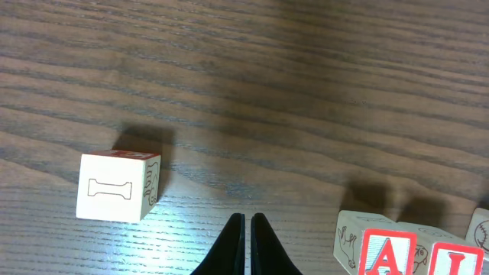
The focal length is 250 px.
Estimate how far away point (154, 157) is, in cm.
13.3
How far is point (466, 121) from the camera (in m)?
0.162
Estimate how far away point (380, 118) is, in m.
0.157
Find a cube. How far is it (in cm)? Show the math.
Location: (119, 173)
Edge pixels: (79, 182), (157, 189)
Apparent size = √((157 − 79)² + (189 − 182)²) = 78 px
True size ≈ 3.7 cm
Distance from the camera = focal length × true size ÷ apparent size = 250 × 3.7 ÷ 78 = 11.9 cm
